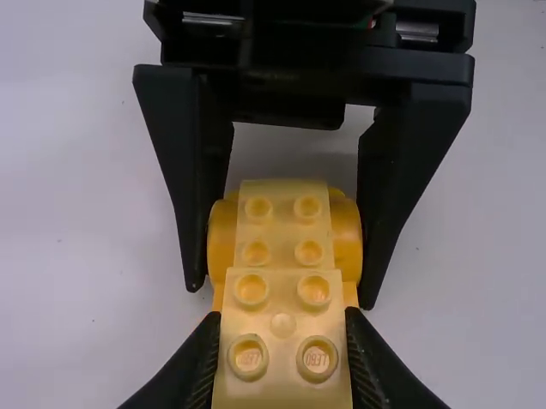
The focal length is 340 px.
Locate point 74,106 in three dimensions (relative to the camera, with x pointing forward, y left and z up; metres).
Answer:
(0.204, 0.120, 0.059)

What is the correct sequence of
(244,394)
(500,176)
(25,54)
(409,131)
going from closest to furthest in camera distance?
(244,394)
(409,131)
(500,176)
(25,54)

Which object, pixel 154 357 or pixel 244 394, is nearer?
pixel 244 394

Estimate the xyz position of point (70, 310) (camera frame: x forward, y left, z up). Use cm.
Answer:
(13.8, 8.3, -4.4)

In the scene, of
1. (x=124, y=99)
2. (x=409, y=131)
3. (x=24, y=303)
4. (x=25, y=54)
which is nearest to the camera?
(x=409, y=131)

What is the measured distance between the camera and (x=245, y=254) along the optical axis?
101 mm

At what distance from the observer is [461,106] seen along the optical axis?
0.092 m

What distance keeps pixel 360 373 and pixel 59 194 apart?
166mm

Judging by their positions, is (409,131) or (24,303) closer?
(409,131)

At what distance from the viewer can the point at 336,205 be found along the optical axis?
11.6 cm

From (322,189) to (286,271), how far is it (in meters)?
0.035

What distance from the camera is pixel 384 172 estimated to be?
10.8 cm

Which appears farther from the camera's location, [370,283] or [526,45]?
[526,45]

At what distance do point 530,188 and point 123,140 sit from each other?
8.42 inches

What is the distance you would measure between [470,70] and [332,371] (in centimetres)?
8.9

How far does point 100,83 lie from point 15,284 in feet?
0.429

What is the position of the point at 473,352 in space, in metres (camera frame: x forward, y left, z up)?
(0.123, -0.076, -0.056)

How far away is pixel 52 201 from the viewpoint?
168mm

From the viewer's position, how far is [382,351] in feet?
0.220

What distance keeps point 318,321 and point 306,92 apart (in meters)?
0.069

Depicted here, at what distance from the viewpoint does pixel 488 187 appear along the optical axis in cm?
16.2

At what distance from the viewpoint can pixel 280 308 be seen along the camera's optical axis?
0.086 meters

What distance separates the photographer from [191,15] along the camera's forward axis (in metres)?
0.100
